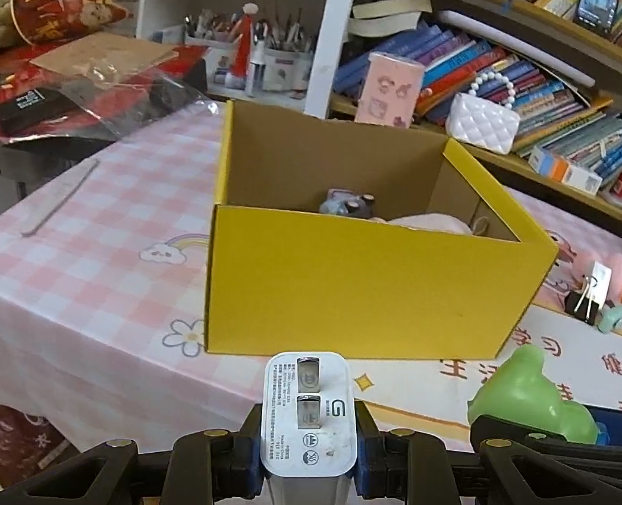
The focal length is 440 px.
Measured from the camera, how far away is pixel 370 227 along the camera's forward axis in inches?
9.94

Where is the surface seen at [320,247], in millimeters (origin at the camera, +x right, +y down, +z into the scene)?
(5, -3, 257)

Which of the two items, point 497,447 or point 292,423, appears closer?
point 497,447

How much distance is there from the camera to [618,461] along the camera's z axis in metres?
0.10

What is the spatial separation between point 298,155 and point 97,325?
25.5 centimetres

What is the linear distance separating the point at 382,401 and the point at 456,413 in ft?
0.19

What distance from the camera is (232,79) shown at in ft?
2.82

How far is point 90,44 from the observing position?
2.409 ft

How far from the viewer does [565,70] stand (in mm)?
676

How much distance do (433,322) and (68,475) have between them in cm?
27.3

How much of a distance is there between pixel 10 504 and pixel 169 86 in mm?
717

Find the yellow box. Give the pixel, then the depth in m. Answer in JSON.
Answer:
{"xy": [371, 300], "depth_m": 0.288}

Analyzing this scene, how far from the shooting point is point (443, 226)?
35.3 cm

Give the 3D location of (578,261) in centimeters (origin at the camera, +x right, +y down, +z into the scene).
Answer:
(33.8, 0.2, 49.1)

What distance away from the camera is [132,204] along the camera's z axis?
440 mm

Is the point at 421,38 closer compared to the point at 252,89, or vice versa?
the point at 421,38

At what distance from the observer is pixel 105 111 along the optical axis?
578 millimetres

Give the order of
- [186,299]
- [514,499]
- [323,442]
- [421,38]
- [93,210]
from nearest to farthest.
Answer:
[514,499] < [323,442] < [186,299] < [93,210] < [421,38]
